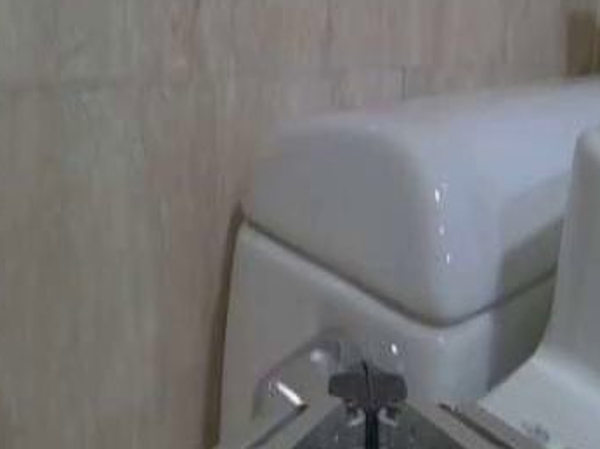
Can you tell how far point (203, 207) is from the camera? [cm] 33.6
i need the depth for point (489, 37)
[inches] 21.7
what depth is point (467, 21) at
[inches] 20.4
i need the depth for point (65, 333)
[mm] 288
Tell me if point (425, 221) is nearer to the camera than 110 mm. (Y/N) N
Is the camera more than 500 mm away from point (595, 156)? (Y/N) N
